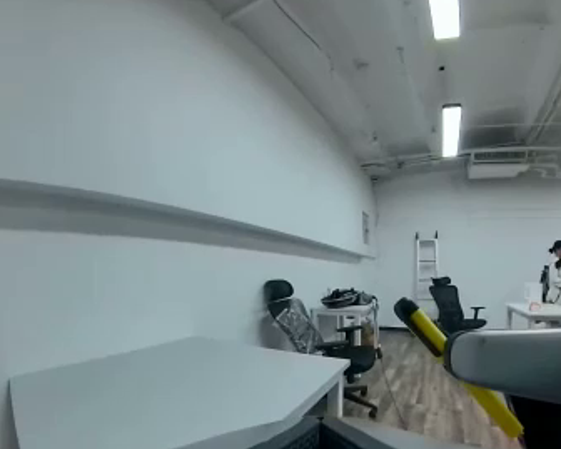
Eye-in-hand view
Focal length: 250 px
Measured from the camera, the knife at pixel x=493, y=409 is 8 cm away.
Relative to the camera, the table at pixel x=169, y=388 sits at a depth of 69 cm.
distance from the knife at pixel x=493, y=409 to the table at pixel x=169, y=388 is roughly 89 cm
